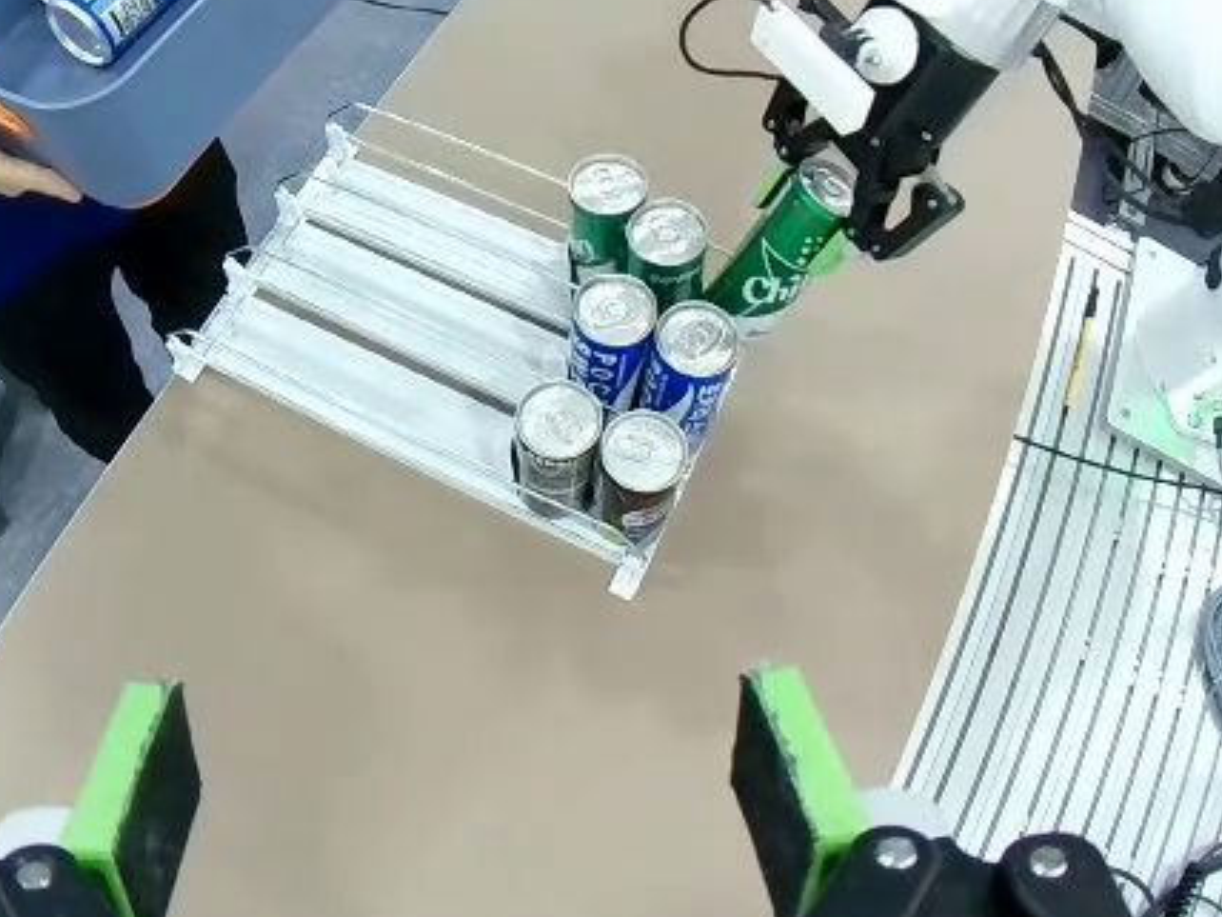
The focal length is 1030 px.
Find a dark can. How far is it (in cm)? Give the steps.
Pixel: (643, 449)
Opposite edges: (598, 478), (680, 478)
Apparent size = 680 − 598 = 82 px
Actual size ≈ 4.8 cm
Distance from the camera = focal length × actual size ÷ apparent size = 1030 × 4.8 ÷ 82 = 60.3 cm
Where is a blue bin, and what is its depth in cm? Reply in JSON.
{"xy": [124, 129], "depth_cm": 50.9}
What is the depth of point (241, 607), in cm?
68.5
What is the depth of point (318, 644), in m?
0.673
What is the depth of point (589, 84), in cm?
87.4
